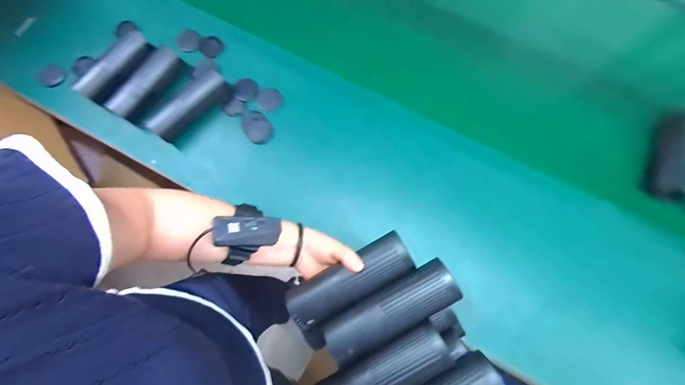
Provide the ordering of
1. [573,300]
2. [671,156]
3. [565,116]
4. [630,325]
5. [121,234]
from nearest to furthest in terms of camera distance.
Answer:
[121,234], [671,156], [630,325], [573,300], [565,116]

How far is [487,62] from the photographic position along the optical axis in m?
0.86

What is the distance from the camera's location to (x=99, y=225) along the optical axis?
23.3cm

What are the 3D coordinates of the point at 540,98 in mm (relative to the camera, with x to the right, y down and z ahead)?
(538, -255, 869)

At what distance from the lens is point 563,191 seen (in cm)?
85.0

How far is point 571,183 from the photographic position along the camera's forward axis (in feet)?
2.78

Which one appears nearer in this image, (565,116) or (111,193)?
(111,193)

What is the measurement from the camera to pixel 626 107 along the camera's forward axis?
0.81 metres

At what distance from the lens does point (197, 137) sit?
2.112 ft

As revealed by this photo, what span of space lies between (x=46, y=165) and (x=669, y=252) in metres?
1.01

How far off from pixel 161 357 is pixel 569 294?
2.863 feet

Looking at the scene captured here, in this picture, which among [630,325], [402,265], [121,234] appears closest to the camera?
[121,234]

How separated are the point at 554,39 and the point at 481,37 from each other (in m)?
0.20

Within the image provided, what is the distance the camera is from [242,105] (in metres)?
0.65

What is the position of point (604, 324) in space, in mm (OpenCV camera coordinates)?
(570, 287, 696)

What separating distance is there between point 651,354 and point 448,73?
2.490ft

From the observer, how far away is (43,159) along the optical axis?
0.22 meters

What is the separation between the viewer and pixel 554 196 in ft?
2.81

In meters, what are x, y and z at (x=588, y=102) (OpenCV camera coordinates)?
(0.651, -0.239, 0.844)

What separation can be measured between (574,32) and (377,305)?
0.89m

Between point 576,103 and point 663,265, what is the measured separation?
0.43 m

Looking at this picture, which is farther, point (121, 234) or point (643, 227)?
point (643, 227)

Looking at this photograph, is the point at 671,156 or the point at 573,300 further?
the point at 573,300
